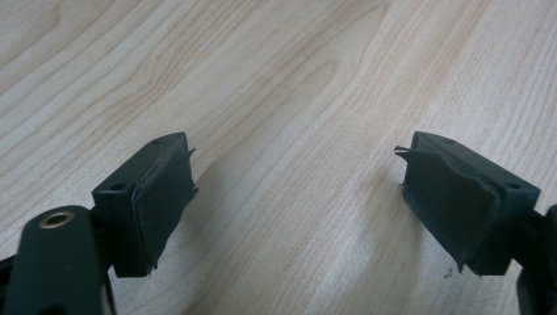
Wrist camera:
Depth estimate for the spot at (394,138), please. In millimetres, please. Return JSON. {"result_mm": 116}
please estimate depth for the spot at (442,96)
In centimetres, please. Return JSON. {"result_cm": 12.4}
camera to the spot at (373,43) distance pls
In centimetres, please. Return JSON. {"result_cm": 13.5}
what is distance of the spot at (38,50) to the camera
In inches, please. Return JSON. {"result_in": 5.2}
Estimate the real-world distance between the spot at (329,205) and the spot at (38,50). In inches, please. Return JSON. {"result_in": 5.9}
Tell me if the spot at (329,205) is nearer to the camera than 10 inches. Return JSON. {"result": true}
